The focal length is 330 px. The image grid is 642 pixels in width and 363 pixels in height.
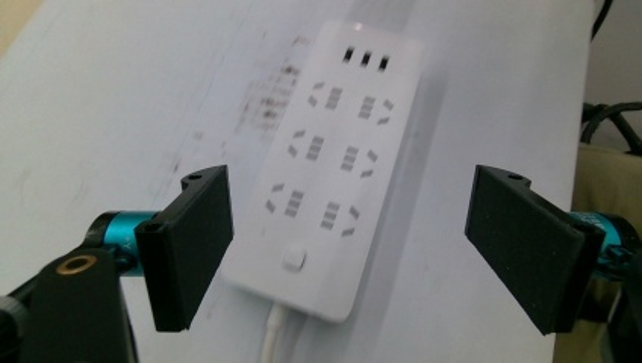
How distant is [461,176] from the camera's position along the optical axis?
249 millimetres

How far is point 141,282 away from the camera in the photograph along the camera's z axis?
0.23 metres

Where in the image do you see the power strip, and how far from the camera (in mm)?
(333, 165), 226 mm

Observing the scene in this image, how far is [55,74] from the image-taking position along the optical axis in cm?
29.5

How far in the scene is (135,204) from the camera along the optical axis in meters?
0.25

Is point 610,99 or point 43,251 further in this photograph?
point 610,99

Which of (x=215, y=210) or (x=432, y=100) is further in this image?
(x=432, y=100)

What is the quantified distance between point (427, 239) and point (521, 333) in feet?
0.27

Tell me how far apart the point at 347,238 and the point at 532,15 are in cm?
26.9

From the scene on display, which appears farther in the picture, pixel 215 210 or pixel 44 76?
pixel 44 76

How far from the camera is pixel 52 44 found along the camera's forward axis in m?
0.31

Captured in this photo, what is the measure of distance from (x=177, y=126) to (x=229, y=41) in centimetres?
9.3

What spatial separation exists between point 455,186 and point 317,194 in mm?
107

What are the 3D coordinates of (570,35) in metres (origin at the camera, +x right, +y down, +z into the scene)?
(0.219, -0.129, 0.286)

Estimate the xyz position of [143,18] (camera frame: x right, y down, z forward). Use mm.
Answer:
(-170, -156, 311)

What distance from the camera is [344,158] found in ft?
0.75

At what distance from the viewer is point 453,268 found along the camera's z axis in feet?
0.75

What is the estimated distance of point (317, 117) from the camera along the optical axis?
238 mm
